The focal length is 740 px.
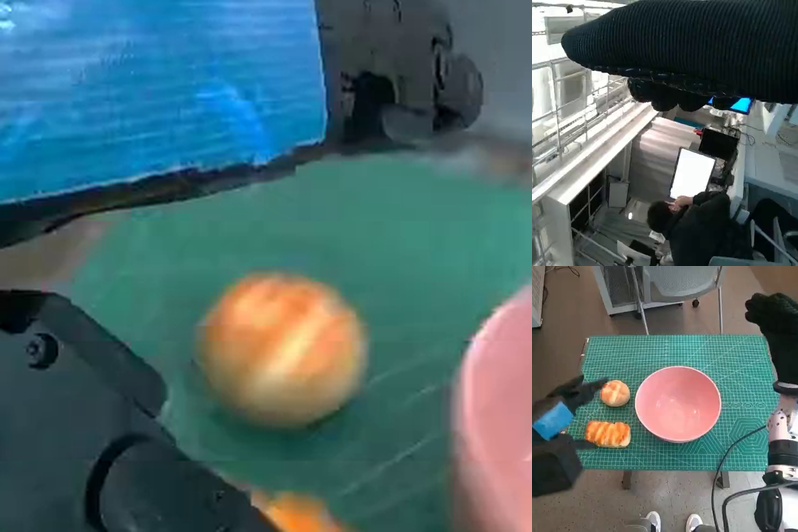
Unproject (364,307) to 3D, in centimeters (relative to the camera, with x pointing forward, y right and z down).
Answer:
(41.4, 5.6, 2.4)

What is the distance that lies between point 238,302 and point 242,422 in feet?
0.189

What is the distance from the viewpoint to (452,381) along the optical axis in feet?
1.250

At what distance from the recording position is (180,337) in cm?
38.6

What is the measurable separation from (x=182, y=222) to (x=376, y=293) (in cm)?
12.5

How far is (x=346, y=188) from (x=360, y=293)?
0.324ft

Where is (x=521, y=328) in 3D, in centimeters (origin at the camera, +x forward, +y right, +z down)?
(29.9, 10.7, 2.6)

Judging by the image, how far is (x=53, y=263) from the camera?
41.8 centimetres

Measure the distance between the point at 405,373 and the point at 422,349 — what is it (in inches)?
0.83

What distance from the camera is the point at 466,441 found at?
235 mm

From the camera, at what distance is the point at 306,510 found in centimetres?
27.2

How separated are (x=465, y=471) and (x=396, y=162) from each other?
322 millimetres

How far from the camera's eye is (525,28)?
870 millimetres

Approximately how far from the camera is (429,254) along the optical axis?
0.454 m

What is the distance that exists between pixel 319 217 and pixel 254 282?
0.123m

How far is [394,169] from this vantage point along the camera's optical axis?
517 millimetres

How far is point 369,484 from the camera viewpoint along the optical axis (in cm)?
33.2

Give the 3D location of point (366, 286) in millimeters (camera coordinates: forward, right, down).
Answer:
(427, 59, 12)
